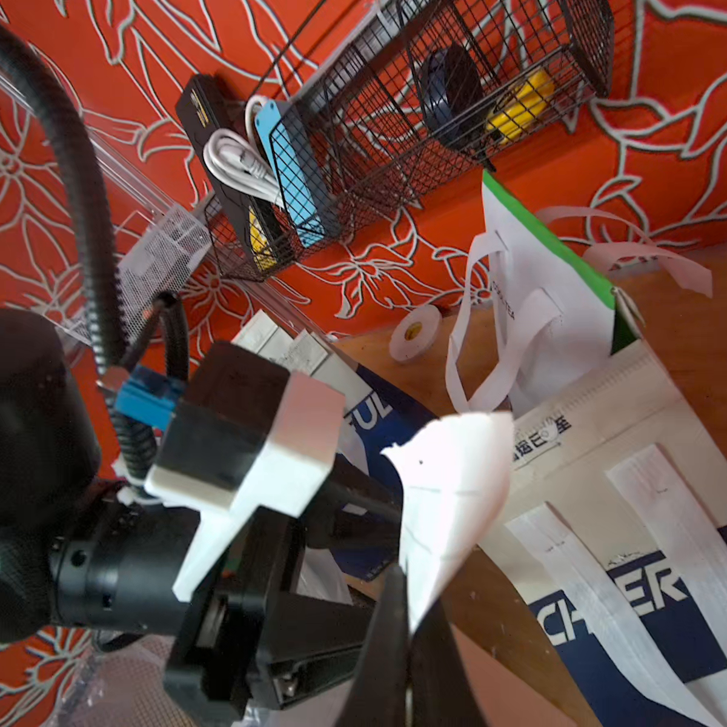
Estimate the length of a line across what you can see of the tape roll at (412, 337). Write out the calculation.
Real size ≈ 11.9 cm
Edges: (395, 359), (436, 308)
Apparent size = sqrt((436 - 395)^2 + (359 - 308)^2) = 65 px
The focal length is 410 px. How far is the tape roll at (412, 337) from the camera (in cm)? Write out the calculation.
Distance from the camera = focal length * real size / apparent size = 410 * 11.9 / 65 = 75.1 cm
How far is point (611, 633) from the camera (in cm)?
20.6
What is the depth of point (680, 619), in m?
0.193
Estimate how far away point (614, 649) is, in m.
0.206
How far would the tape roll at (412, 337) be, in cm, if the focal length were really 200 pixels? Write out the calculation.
Distance from the camera = focal length * real size / apparent size = 200 * 11.9 / 65 = 36.6 cm
